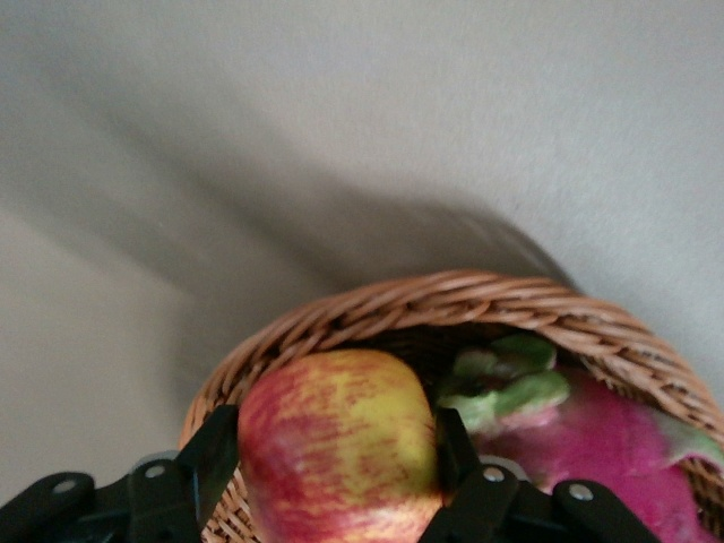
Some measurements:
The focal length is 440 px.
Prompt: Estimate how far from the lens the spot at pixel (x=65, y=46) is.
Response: The distance between the lens and the spot at pixel (x=65, y=46) is 17.9 centimetres.

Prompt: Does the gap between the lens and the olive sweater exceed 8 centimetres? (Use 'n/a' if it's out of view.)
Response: n/a

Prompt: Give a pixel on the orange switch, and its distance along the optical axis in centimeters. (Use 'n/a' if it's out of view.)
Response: n/a

